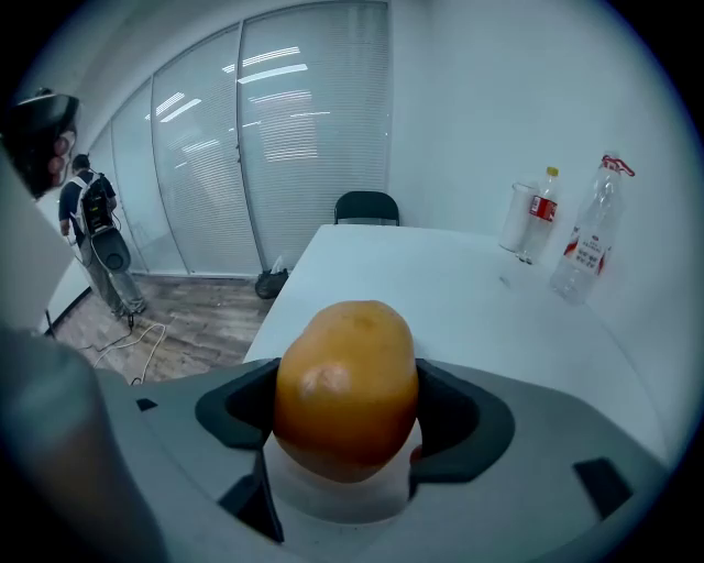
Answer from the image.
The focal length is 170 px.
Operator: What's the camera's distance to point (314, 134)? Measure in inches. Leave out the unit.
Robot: 37.3
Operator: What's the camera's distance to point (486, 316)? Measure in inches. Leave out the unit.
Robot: 7.7
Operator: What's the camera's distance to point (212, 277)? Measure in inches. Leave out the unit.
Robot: 62.3
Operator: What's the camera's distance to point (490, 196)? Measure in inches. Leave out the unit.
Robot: 18.1
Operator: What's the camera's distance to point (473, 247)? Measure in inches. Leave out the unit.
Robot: 14.7
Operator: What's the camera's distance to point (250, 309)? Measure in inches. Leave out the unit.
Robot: 49.0
